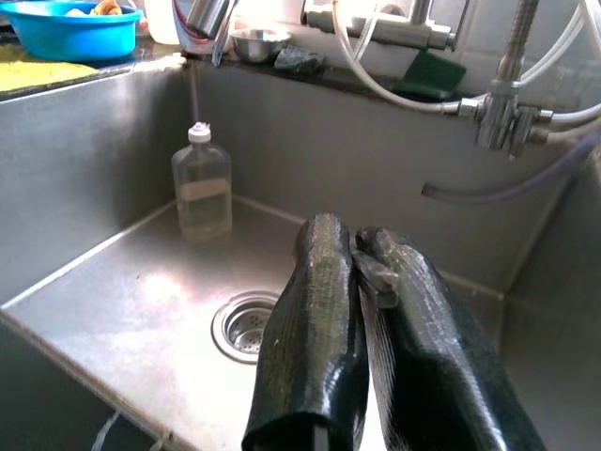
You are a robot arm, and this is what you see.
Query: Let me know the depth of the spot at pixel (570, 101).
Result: 15.7 in.
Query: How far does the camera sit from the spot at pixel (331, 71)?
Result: 19.5 in.
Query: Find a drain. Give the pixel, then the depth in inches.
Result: (242, 325), 18.2 in
